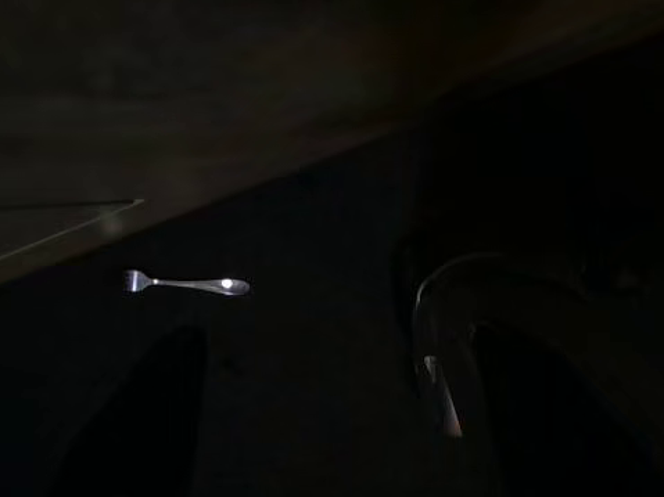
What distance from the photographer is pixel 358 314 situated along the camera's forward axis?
625mm

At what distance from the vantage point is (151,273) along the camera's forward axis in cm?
63.0

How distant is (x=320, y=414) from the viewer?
2.093 ft

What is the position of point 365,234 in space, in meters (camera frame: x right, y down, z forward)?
(0.035, -0.015, 0.617)

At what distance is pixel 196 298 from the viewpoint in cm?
62.9

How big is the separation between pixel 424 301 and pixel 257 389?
32.4 cm

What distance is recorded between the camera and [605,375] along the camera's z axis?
0.17 meters

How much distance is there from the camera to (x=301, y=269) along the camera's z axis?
623 millimetres

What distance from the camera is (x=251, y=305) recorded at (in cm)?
62.8

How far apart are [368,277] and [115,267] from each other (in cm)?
28.5

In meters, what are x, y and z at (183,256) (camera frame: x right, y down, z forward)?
(-0.166, 0.009, 0.626)

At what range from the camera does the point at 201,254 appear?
0.62 metres

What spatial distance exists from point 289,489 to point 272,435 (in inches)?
2.65

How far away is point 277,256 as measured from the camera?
622mm

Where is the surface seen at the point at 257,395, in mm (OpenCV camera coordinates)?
(-85, 166, 637)

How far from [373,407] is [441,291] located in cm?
35.5

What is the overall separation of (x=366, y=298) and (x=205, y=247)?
0.19 m

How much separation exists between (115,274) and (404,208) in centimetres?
33.1
